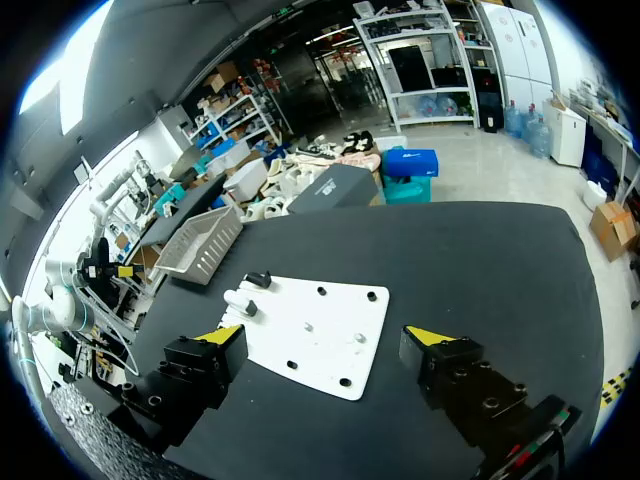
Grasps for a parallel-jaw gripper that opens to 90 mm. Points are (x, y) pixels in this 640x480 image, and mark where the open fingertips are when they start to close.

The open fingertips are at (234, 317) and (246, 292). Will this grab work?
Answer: Yes

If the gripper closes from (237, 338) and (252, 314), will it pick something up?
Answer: No

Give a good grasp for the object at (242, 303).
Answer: [[238, 317], [250, 296]]

